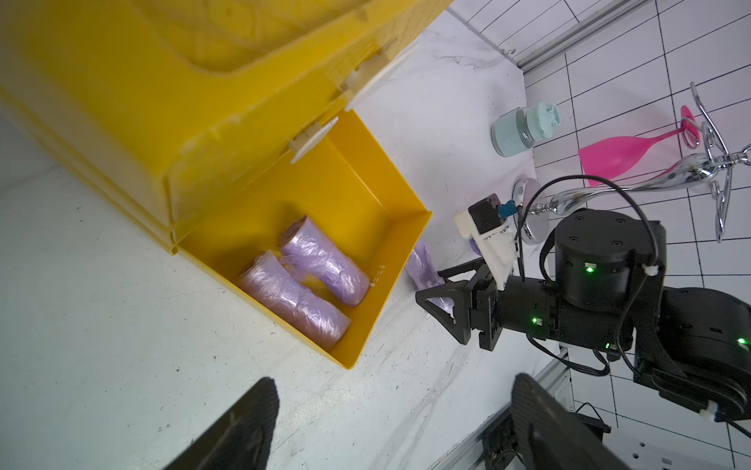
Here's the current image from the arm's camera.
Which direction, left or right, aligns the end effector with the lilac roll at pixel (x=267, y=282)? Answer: Left.
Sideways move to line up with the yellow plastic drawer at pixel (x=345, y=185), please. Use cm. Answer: 5.0cm left.
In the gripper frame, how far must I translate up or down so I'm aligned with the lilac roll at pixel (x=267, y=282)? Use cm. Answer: 4.3cm down.
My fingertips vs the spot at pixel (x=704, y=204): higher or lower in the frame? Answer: Lower.
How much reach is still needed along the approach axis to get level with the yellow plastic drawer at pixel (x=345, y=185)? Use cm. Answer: 24.7cm.
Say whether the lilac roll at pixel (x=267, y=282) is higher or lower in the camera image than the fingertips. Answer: Higher.
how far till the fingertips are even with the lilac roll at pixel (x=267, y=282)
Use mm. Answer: 116mm.
